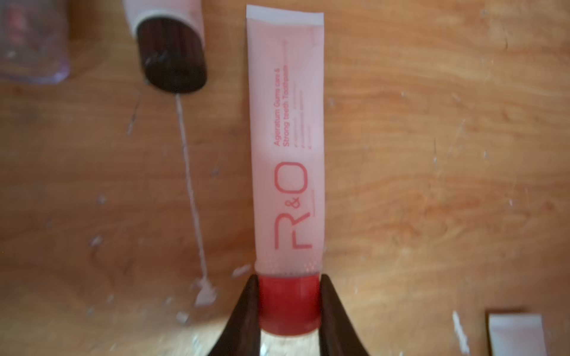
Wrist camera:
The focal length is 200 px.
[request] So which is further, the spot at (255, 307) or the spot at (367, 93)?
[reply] the spot at (367, 93)
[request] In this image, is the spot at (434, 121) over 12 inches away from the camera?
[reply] no
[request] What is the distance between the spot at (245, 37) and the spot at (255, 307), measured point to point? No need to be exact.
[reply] 5 inches
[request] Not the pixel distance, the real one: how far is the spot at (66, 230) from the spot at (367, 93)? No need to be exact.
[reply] 7 inches
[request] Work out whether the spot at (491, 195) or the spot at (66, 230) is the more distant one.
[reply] the spot at (491, 195)
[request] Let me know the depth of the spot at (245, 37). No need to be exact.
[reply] 5 inches
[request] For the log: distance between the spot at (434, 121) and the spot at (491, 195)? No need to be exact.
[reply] 3 inches
